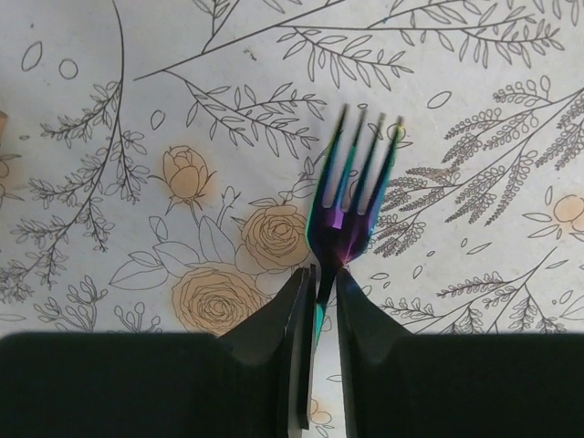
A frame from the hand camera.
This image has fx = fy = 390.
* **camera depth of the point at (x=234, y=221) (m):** 0.145
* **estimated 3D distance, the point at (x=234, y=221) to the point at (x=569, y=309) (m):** 0.134
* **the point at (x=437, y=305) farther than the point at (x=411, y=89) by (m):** 0.031
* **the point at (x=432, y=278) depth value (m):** 0.145
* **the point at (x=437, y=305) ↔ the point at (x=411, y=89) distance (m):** 0.083
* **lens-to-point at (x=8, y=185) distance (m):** 0.151
